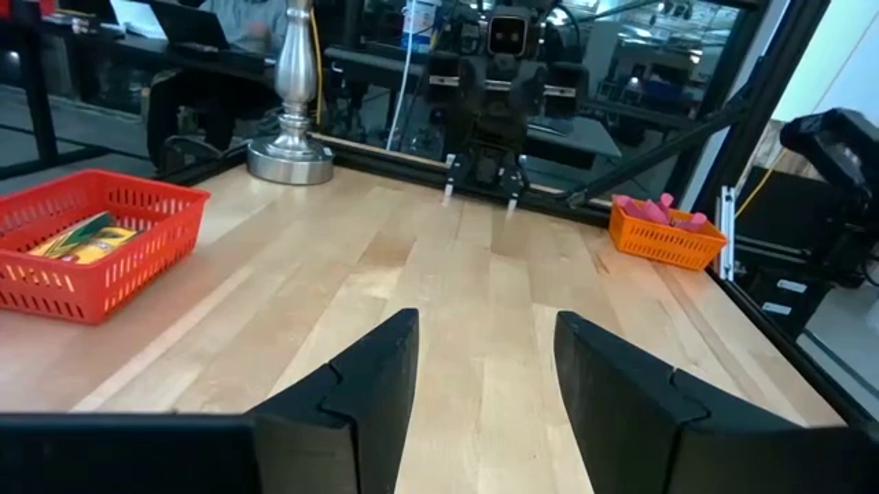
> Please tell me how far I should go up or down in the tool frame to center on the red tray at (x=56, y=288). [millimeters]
Down 67 millimeters.
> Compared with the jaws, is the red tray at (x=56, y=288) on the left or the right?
Left.
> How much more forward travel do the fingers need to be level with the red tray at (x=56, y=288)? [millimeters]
168 millimeters.
